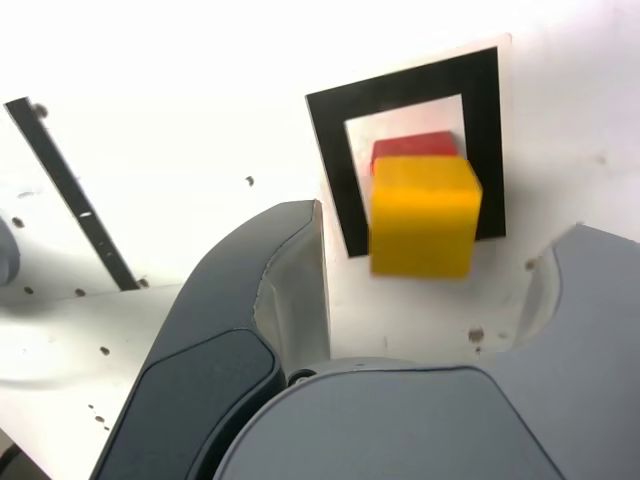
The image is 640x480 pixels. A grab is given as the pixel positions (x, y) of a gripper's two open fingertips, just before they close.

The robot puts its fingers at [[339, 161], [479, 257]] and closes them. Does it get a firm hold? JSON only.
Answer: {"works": true}

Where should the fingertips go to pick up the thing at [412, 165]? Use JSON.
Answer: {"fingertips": [[349, 203], [489, 207]]}

